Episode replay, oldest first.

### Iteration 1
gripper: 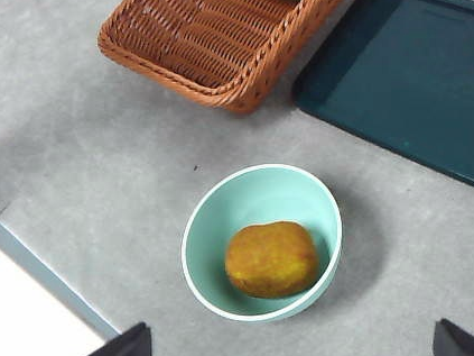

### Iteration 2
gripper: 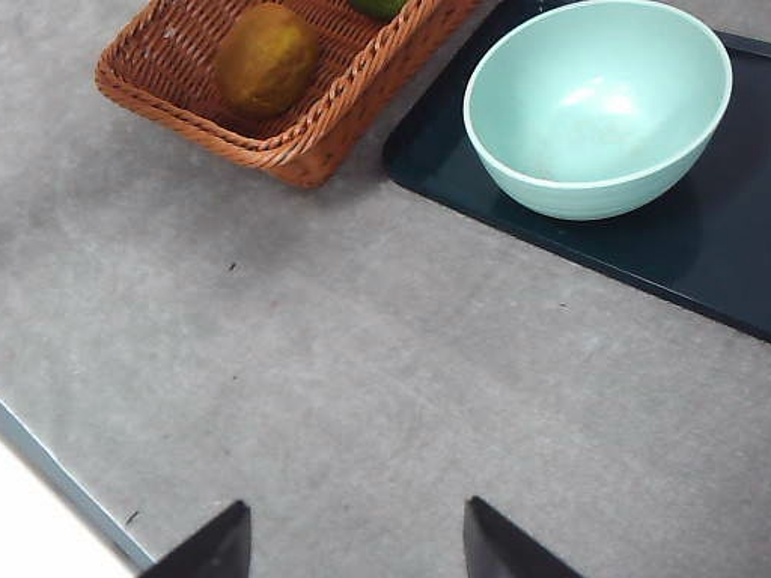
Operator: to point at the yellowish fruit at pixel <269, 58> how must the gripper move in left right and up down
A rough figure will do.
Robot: Shift it 5 cm to the left and 9 cm up.
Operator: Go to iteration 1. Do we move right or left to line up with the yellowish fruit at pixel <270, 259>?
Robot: Hmm, left.
